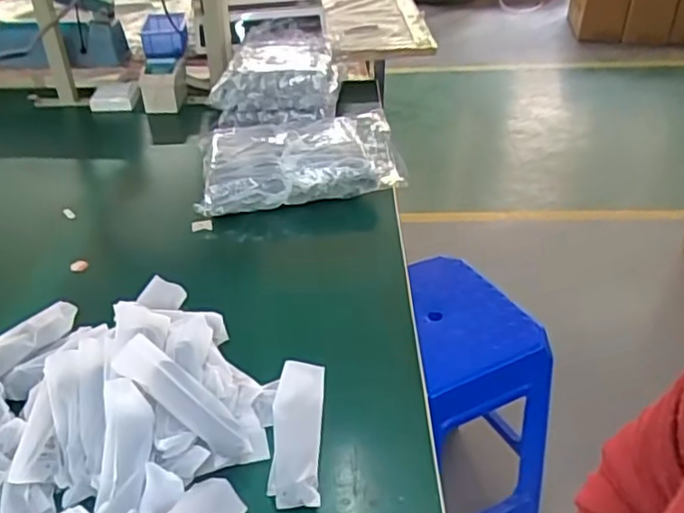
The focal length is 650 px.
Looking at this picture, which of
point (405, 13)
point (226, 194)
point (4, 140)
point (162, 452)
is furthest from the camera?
point (405, 13)

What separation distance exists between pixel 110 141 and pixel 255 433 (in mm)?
926

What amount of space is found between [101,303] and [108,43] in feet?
1.701

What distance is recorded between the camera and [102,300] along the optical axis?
1250mm

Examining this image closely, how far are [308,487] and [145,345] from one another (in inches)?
8.14

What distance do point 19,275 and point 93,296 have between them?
0.141 m

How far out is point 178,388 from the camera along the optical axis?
2.025 ft

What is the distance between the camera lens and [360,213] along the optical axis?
1090 millimetres

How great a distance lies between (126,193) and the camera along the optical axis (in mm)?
1192

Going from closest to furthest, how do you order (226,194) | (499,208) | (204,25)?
(226,194), (204,25), (499,208)

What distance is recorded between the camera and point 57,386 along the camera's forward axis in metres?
0.635

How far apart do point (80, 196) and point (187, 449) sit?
71.6 cm

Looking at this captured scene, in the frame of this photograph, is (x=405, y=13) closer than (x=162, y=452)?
No

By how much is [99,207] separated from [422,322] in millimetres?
626

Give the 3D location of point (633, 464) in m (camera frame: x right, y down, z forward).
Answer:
(0.171, 0.122, 0.389)

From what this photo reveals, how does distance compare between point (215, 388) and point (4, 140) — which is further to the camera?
point (4, 140)

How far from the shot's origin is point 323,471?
0.633m

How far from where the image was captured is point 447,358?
104.6cm

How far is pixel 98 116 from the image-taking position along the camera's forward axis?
131.4cm

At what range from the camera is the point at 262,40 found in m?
1.287

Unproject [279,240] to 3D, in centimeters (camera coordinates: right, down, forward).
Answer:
(-10.5, -2.7, 108.5)

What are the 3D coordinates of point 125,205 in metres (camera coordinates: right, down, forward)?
(-0.409, -0.096, 1.196)

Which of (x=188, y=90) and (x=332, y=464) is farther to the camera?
(x=188, y=90)
